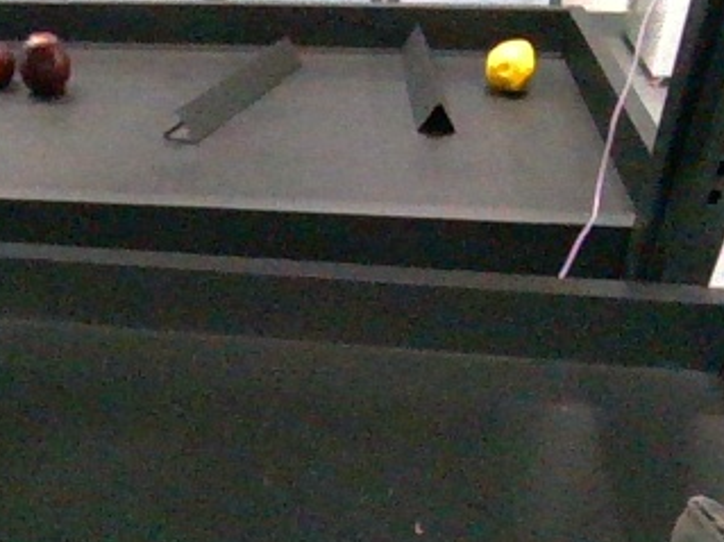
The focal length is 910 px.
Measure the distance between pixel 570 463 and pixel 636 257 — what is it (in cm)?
24.6

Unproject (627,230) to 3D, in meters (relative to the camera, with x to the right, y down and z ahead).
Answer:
(0.246, -0.037, 0.900)

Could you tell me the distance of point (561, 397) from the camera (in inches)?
31.13

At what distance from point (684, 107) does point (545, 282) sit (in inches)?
7.03

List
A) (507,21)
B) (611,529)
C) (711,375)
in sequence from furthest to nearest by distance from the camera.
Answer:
(507,21) → (711,375) → (611,529)

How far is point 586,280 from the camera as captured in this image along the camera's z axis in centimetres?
83.1

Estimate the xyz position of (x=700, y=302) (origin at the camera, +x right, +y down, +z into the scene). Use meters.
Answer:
(0.283, 0.028, 0.812)

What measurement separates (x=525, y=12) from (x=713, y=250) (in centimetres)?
82.7

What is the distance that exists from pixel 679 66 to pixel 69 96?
2.988 feet

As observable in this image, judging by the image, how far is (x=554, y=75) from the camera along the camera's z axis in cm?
150.0

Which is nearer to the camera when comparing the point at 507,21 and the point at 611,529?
the point at 611,529

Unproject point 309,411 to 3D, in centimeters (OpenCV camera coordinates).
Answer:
(-4.4, 11.7, 74.9)

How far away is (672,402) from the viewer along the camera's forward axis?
2.612ft

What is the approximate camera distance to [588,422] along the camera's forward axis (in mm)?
766

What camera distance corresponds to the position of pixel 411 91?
1381 millimetres

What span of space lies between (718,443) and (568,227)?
245 millimetres

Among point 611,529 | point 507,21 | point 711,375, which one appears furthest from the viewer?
point 507,21

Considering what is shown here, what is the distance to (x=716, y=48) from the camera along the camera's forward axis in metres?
0.756

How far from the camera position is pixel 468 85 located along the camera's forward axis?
1.447 metres

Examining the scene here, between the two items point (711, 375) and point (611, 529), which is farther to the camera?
point (711, 375)

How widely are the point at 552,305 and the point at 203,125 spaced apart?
2.047ft

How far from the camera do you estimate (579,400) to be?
79.0 centimetres
